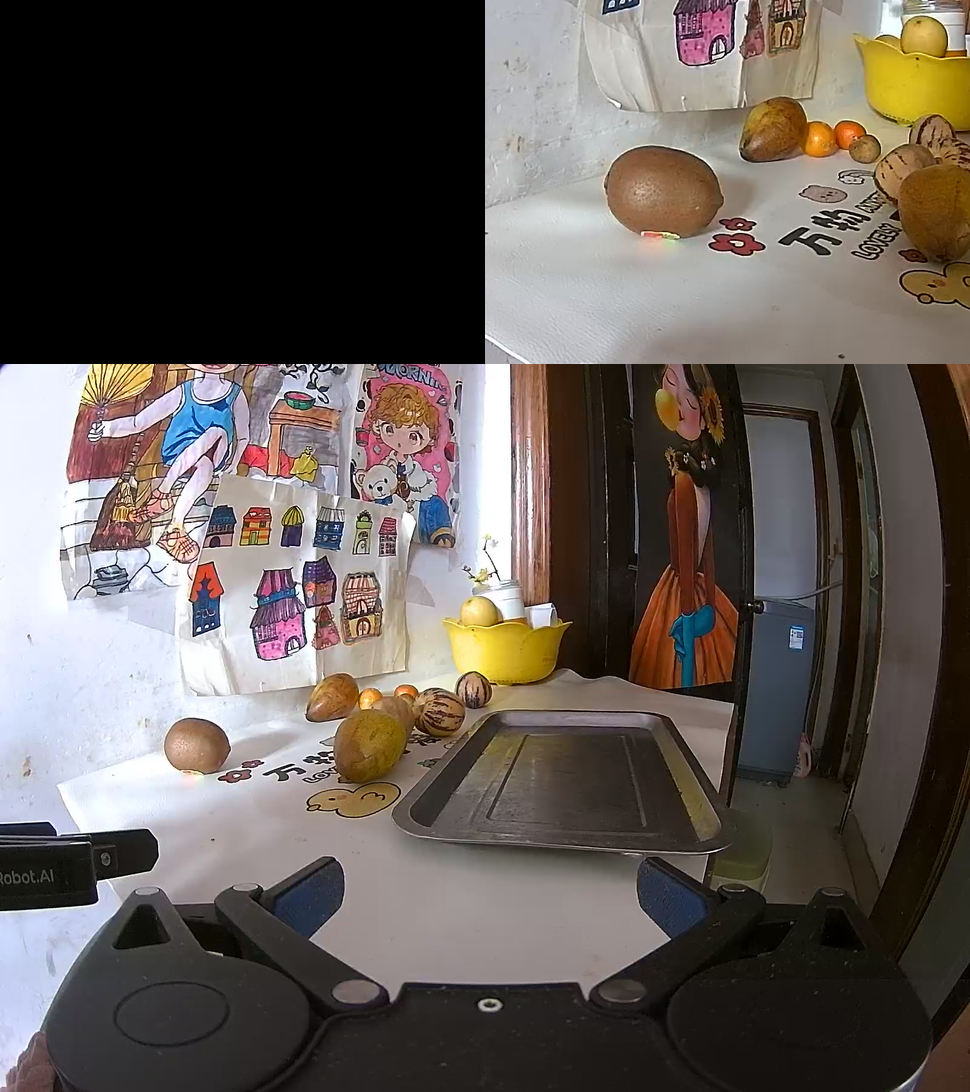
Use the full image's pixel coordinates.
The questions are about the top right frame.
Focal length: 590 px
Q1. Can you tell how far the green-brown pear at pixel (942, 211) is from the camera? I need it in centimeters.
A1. It's about 31.5 cm away.

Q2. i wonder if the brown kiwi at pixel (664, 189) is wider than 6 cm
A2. no

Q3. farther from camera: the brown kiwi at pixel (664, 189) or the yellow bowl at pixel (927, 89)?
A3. The yellow bowl is the farther one.

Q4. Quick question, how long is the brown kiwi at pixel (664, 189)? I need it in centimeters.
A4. Approximately 6.5 cm.

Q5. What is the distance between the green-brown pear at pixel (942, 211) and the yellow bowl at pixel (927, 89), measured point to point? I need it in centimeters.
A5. About 38.1 cm apart.

